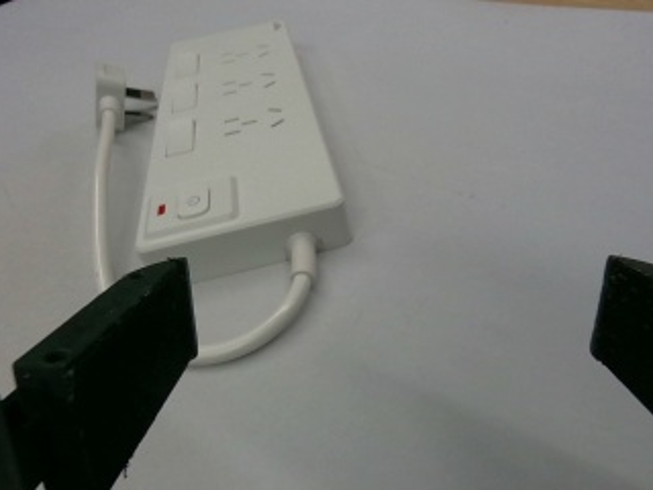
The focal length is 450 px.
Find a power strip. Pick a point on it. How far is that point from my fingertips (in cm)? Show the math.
Where the fingertips would meet: at (389, 270), depth ~ 11.2 cm
Power strip: at (241, 184), depth ~ 19.4 cm
Ahead = object depth - fingertip depth = 19.4 - 11.2 = 8.2 cm
Right of the fingertips ~ -5.8 cm
Down from the fingertips ~ -3.3 cm
Straight-line distance = sqrt(ahead**2 + right**2 + down**2) = sqrt(8.2**2 + (-5.8)**2 + (-3.3)**2) = 10.6 cm
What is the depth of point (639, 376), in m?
0.084
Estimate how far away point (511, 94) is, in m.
0.263
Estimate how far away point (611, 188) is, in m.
0.200
